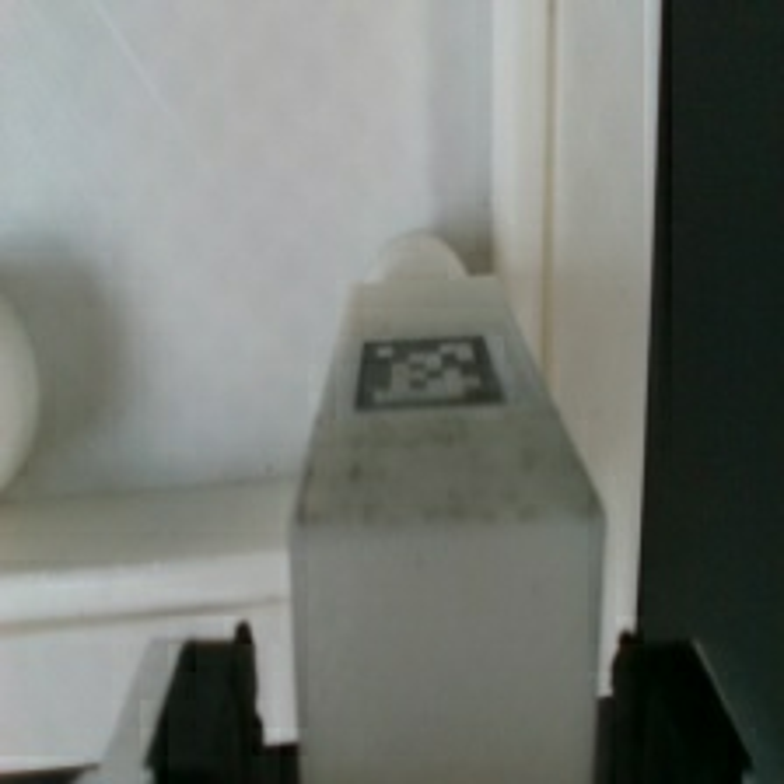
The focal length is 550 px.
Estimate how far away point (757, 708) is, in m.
0.163
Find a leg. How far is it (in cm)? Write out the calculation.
Pixel: (439, 491)
Edge pixels: (295, 511), (600, 511)
Size in pixels = 600 − 295 = 305 px
Actual size ≈ 3.0 cm
Depth = focal length × actual size / size in pixels = 550 × 3.0 / 305 = 5.4 cm
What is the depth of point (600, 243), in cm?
11.5
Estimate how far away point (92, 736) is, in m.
0.127
